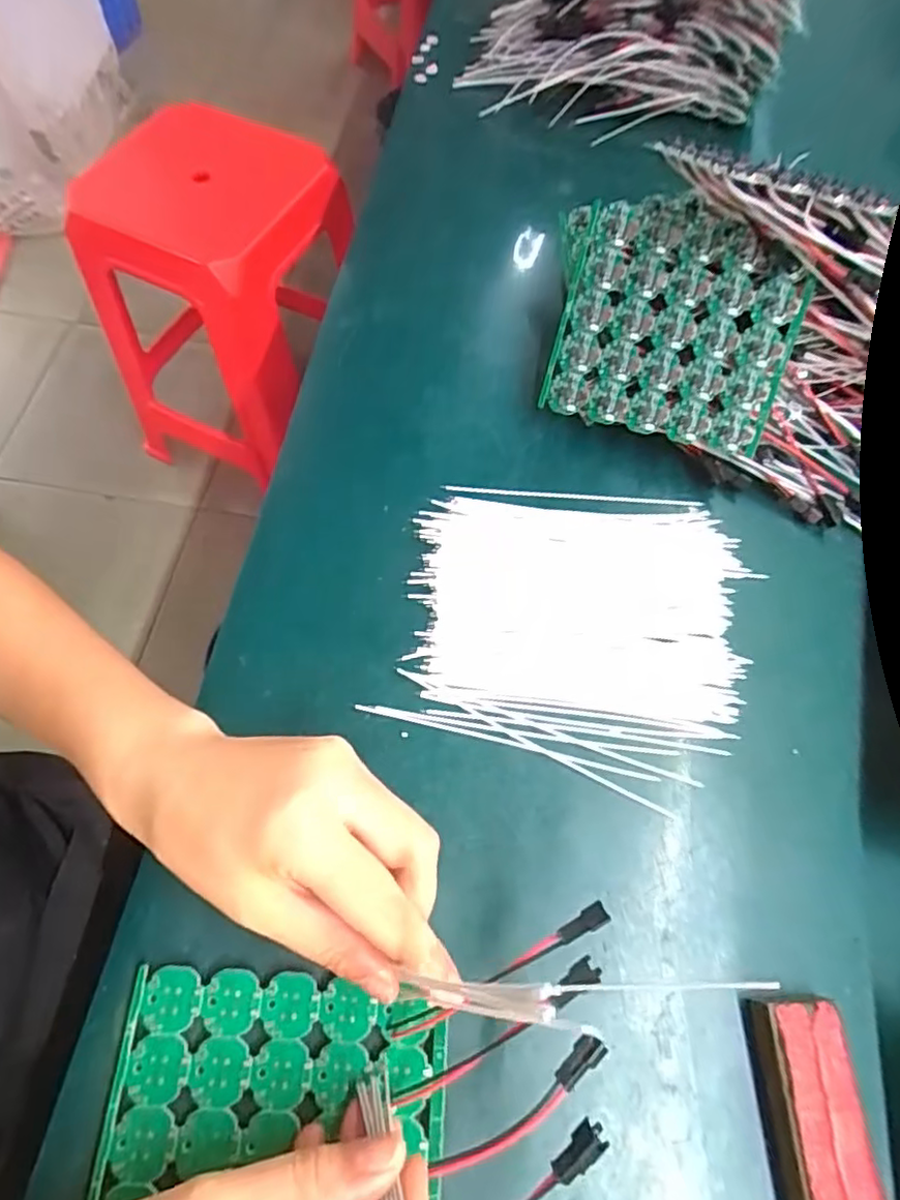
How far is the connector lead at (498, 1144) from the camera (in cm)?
21.1
